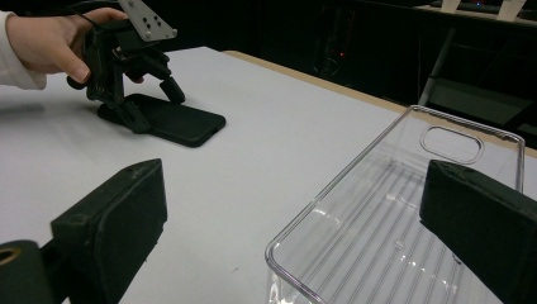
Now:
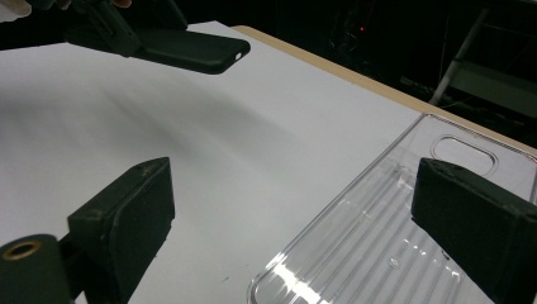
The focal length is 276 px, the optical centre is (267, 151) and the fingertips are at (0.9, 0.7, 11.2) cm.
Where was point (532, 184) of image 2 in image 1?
[517, 161]
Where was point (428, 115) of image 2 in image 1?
[414, 108]
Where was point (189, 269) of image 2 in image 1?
[197, 262]
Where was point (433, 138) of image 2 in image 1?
[422, 129]
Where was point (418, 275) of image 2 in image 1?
[423, 256]
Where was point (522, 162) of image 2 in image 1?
[505, 143]
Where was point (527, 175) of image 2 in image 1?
[511, 154]
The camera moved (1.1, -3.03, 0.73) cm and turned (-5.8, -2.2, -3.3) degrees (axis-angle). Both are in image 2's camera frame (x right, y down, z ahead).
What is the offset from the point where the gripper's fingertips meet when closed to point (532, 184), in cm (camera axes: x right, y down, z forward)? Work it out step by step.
Match in image 1: (517, 161)
Lens distortion: small
Without the rotation = (517, 161) rotated by (5.8, 2.2, 3.3) degrees = (536, 148)
Shift in y = 148 - 184 = -36 px
Pixels from centre = 148 - 151 = -3 px
Depth = (focal length × move down - pixels from centre × move ahead) / shift = (276 × (-3.03) - (-3) × 0.73) / (-36) = (-836.28 - (-2.19)) / (-36) = -834.09 / (-36) = 23.2 cm
Right of the camera = (x - centre x) × depth / focal length = (532 - 267) × 23.2 / 276 = 22.3 cm
Down from the camera = (y - centre y) × depth / focal length = (184 - 151) × 23.2 / 276 = 2.8 cm
Offset = (right, down, depth) - fingertips = (22.3, 2.8, 23.2) - (0.9, 0.7, 11.2) = (21.4, 2.1, 12.0) cm
Between the fingers? no
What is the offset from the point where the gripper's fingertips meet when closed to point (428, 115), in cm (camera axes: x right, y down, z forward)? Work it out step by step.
Match in image 1: (414, 108)
Lens distortion: small
Without the rotation = (414, 108) rotated by (5.8, 2.2, 3.3) degrees = (434, 87)
Shift in y = 87 - 115 = -28 px
Pixels from centre = 87 - 151 = -64 px
Depth = (focal length × move down - pixels from centre × move ahead) / shift = (276 × (-3.03) - (-64) × 0.73) / (-28) = (-836.28 - (-46.72)) / (-28) = -789.56 / (-28) = 28.2 cm
Right of the camera ≈ 16.6 cm
Down from the camera ≈ -3.7 cm
Offset = (right, down, depth) - fingertips = (16.6, -3.7, 28.2) - (0.9, 0.7, 11.2) = (15.7, -4.4, 17.0) cm
Between the fingers? no
